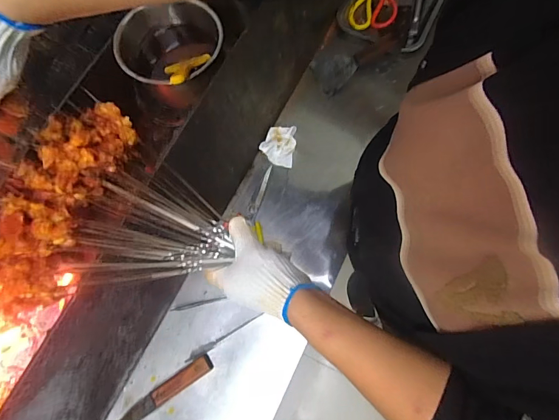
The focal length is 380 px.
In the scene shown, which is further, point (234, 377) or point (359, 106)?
point (359, 106)

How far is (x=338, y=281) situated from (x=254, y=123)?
1.116ft

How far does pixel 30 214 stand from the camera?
478 mm

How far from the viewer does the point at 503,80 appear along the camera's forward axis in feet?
1.241

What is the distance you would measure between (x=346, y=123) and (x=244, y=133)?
0.233m

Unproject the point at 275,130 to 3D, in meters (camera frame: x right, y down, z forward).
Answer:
(-0.006, -0.165, 0.784)

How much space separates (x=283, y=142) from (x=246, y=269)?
40.7 centimetres

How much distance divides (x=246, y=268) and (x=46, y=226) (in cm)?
23.8

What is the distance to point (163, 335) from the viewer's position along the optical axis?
711mm

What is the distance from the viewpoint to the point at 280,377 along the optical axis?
2.122ft

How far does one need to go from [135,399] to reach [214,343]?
0.160 meters

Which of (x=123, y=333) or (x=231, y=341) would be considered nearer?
(x=123, y=333)

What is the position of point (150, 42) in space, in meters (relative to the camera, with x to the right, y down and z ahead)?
(-0.196, -0.259, 0.601)

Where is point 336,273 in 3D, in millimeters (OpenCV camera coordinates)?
(110, 121, 706)

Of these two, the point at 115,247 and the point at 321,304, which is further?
the point at 115,247

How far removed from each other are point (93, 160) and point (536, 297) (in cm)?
48.3

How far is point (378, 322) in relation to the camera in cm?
61.8

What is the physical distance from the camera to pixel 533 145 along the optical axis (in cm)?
39.4

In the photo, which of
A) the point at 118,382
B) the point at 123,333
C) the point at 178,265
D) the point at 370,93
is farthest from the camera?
the point at 370,93

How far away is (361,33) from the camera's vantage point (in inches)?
30.93

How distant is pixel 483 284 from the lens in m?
0.245

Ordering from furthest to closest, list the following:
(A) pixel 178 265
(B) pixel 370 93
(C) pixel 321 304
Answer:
(B) pixel 370 93 → (A) pixel 178 265 → (C) pixel 321 304

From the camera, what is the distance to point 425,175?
296mm
